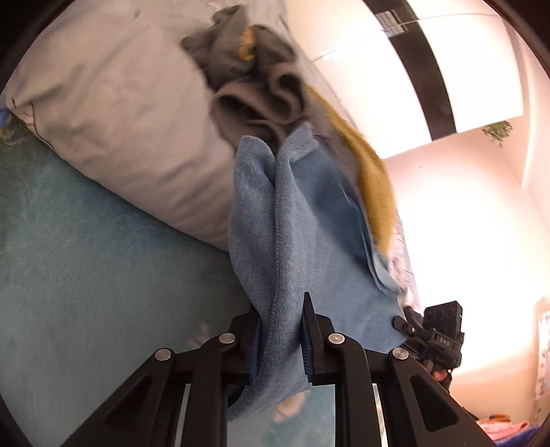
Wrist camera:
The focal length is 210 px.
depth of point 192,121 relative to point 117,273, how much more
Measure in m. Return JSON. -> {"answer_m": 0.023}
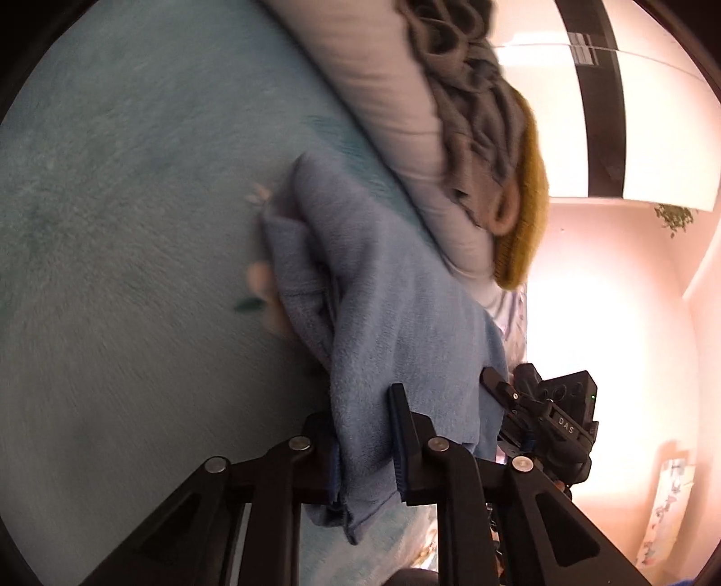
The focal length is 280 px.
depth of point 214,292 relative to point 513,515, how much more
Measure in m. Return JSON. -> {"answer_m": 0.057}
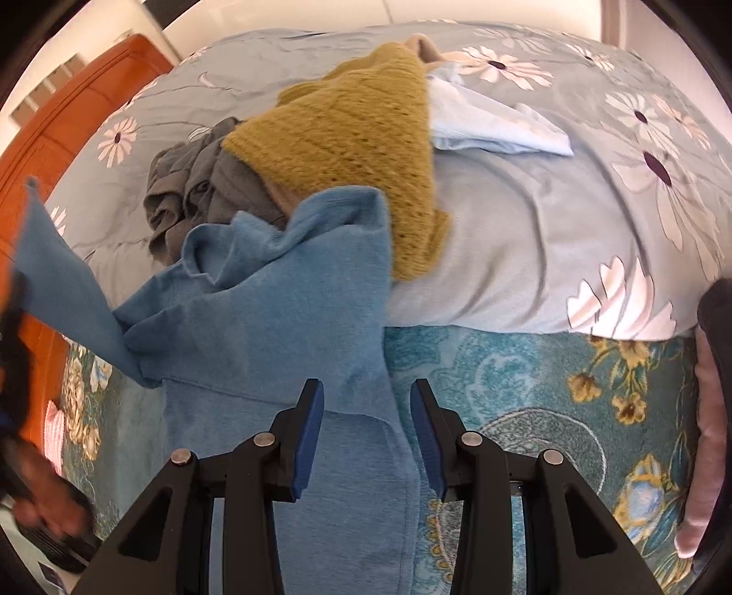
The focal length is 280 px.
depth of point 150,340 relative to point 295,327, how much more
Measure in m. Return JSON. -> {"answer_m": 0.063}
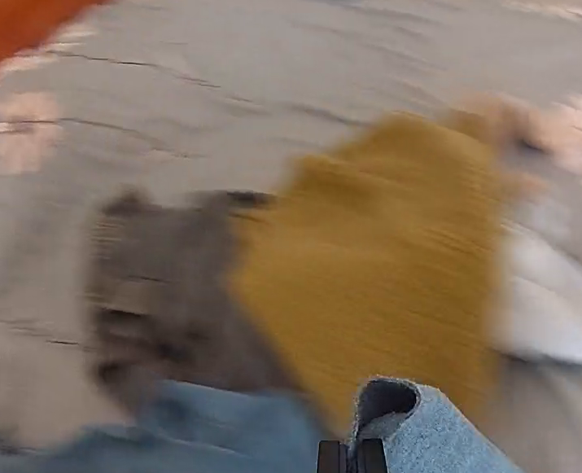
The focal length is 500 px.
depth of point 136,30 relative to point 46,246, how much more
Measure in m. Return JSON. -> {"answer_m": 0.254}
